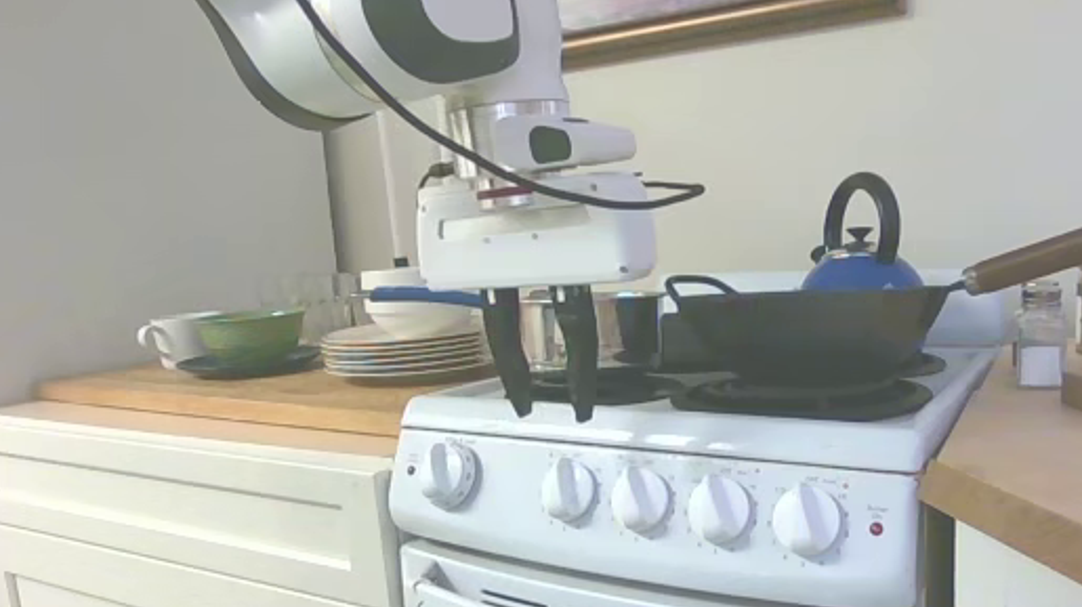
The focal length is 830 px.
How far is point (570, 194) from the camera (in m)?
0.551
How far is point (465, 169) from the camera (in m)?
0.567
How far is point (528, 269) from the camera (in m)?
0.585
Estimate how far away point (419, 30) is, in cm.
46.4
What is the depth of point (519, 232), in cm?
58.3
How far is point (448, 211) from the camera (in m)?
0.616
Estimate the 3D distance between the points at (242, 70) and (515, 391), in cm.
27.9
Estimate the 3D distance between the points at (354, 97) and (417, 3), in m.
0.082
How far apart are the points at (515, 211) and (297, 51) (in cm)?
16.6
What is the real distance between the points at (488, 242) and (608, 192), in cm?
11.8
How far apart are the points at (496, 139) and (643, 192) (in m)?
0.103
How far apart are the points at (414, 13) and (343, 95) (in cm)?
8.3
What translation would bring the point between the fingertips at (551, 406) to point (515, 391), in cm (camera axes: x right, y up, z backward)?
-2.7, 1.1, -0.3
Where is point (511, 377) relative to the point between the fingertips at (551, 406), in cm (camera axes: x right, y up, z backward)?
-3.0, 2.2, -0.1
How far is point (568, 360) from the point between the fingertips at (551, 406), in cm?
5.1
